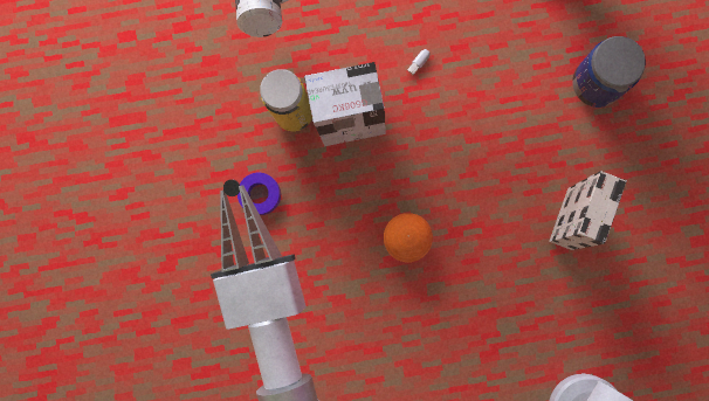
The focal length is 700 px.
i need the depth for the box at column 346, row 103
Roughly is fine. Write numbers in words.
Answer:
Thirty-seven inches.
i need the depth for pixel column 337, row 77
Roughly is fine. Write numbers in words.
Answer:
Thirty-seven inches.
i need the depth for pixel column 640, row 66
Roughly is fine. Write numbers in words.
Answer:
Thirty-eight inches.
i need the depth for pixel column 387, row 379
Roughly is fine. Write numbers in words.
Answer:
Forty-one inches.
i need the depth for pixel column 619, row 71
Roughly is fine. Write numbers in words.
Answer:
Thirty-eight inches.
